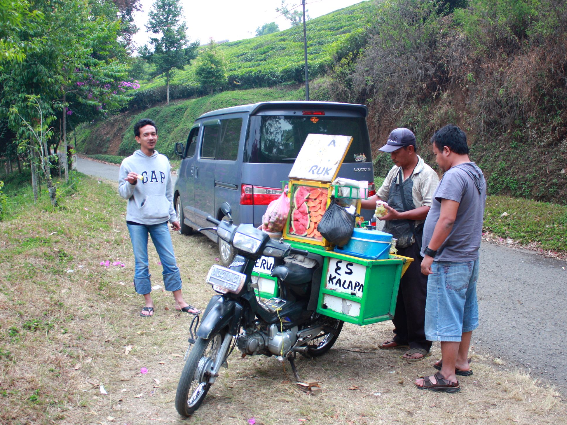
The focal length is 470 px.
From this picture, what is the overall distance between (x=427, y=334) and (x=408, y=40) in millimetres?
13728

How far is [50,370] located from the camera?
3453mm

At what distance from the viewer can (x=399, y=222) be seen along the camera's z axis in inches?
156

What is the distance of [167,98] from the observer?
39.1 meters

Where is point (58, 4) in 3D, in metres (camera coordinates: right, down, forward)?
(-4.72, -4.36, 9.82)

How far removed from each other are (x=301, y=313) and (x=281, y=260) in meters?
0.49

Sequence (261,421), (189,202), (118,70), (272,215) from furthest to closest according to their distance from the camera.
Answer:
1. (118,70)
2. (189,202)
3. (272,215)
4. (261,421)

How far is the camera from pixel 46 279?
4942 millimetres

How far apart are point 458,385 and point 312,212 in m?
1.67

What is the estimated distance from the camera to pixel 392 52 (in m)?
15.8

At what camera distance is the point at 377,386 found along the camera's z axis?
3.47 metres

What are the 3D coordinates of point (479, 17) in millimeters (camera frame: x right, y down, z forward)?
(5366, -5349, 12820)

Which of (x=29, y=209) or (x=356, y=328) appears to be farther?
(x=29, y=209)

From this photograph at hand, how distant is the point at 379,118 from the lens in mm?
17047

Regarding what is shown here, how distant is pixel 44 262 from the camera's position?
540 cm

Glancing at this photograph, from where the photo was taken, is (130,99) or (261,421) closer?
(261,421)

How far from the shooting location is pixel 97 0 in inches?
707

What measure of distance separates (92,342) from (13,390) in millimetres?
941

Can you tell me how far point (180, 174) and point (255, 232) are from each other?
18.4 ft

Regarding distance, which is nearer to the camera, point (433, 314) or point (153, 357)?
point (433, 314)

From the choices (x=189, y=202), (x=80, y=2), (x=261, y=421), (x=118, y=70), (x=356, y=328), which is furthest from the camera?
(x=118, y=70)

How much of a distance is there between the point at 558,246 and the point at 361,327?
4.63 m

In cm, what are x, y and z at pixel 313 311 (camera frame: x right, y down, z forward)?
(24, 77, 365)
